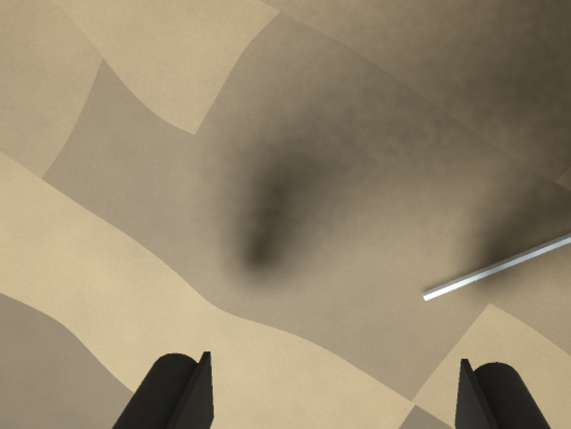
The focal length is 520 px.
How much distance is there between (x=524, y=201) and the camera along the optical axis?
6.22 inches

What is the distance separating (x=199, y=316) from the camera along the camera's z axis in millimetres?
182

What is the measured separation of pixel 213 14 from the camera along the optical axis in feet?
0.511

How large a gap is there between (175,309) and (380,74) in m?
0.103

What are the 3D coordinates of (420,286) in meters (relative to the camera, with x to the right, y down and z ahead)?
(0.045, 0.024, 0.169)

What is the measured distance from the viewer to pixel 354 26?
152 millimetres

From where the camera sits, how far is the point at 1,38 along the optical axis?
0.165m

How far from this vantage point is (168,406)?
0.359 ft

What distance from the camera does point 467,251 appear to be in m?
0.164

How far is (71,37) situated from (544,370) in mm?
185

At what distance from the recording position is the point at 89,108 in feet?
0.550

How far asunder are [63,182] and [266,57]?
0.077 metres

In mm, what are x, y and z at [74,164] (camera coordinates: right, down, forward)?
(-67, -16, 173)

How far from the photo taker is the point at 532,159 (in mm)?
155

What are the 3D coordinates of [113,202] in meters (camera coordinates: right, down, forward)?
(-0.055, -0.004, 0.175)
